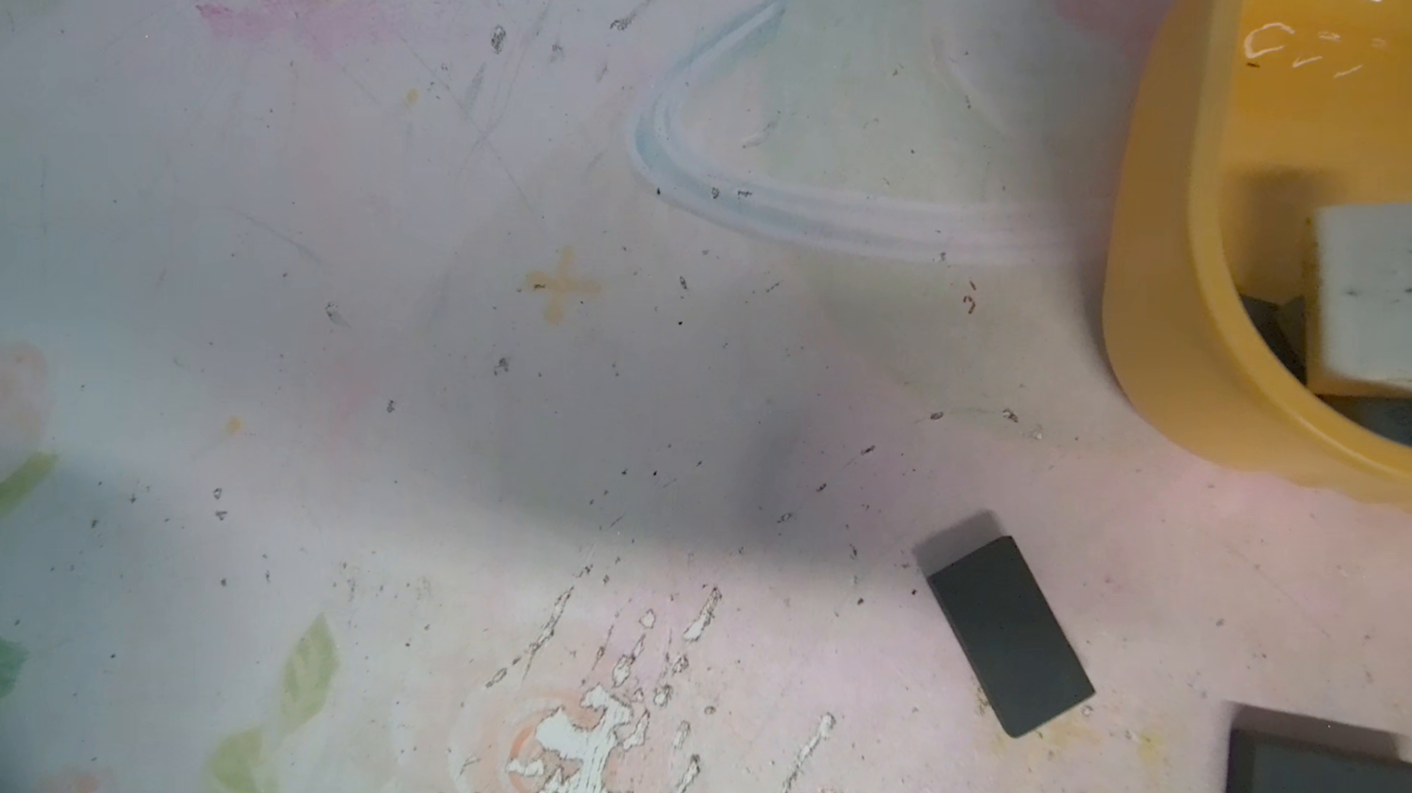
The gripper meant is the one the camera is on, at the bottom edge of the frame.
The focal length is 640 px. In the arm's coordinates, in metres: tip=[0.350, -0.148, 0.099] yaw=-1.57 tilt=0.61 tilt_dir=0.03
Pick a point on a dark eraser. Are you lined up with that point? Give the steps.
Dark eraser: pixel (1009, 646)
Where the gripper would land, going straight down: (768, 664)
Offset right in the picture ≈ 0.065 m
Offset up in the picture ≈ 0.007 m
Picture right, in the arm's axes = (cos(yaw), sin(yaw)) = (cos(-1.57), sin(-1.57)) = (0.001, -1.000)
Picture up, in the arm's axes = (-sin(yaw), cos(yaw)) = (1.000, 0.001)
Move = offset right * picture right + offset up * picture up = 0.065 * (0.001, -1.000) + 0.007 * (1.000, 0.001) = (0.007, -0.065) m
Goal = tip + move = (0.350, -0.148) + (0.007, -0.065) = (0.357, -0.213) m
Length of the move = sqrt(0.007^2 + (-0.065)^2) = 0.065 m
Lined up (within 0.02 m)? 0.065 >= 0.02, so no
